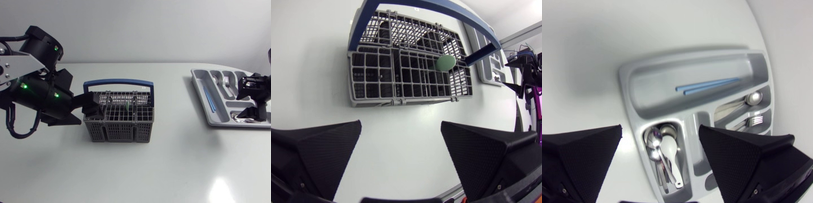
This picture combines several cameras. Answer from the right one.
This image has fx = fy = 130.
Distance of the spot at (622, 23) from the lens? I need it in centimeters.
17.6 centimeters.

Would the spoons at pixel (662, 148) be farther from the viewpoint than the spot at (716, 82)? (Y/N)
N.

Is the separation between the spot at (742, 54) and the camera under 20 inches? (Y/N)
Y.

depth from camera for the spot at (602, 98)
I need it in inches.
6.7 inches.

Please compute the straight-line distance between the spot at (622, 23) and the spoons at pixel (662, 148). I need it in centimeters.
22.4 centimeters.

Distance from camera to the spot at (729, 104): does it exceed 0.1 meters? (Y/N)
Y.

